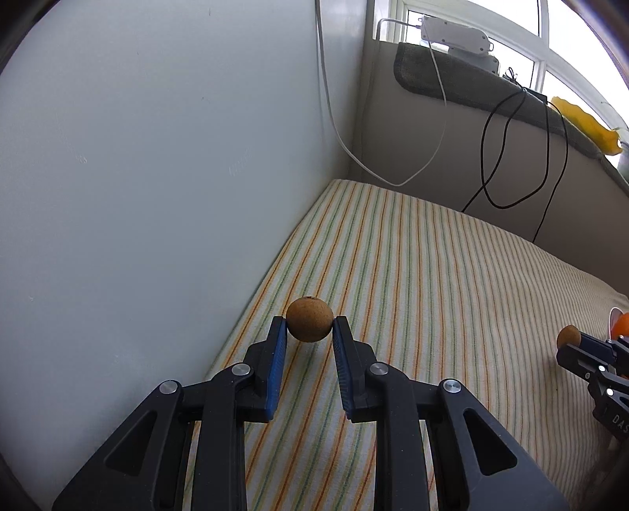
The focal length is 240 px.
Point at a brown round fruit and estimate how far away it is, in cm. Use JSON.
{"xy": [309, 315], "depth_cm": 11.3}
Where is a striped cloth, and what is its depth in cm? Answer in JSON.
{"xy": [448, 295], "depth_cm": 16.3}
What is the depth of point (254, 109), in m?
0.095
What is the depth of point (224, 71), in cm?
6.5
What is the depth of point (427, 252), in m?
0.193
